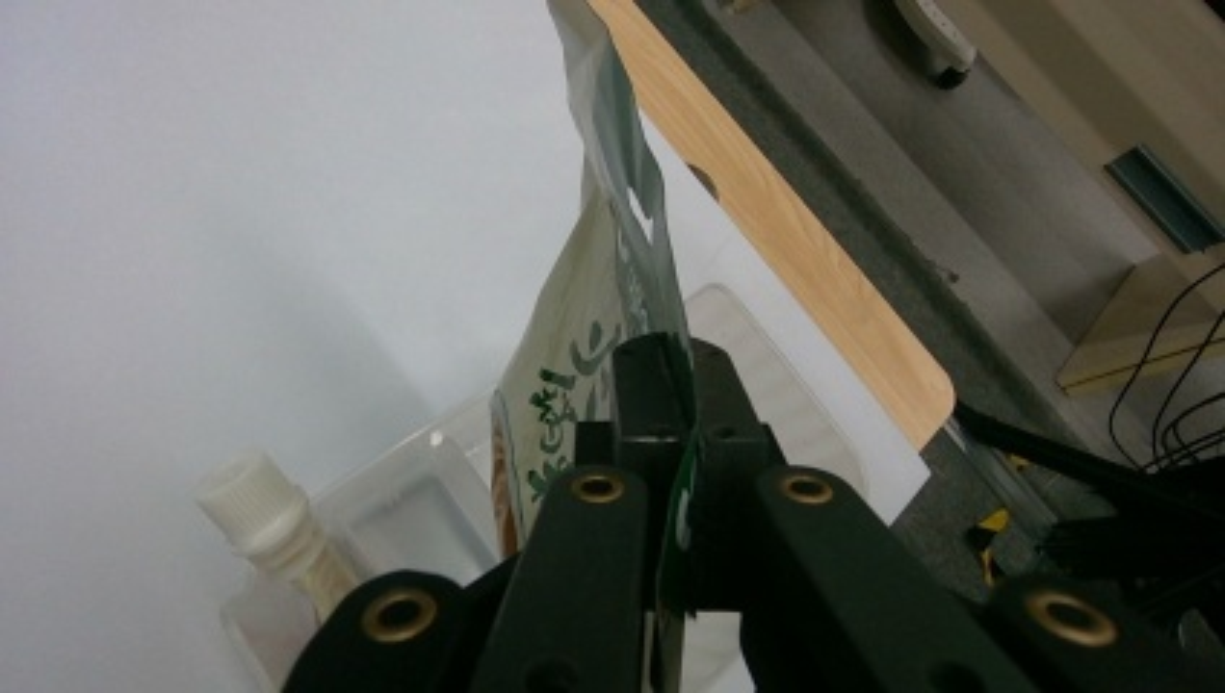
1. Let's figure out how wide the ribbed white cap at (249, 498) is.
22 mm
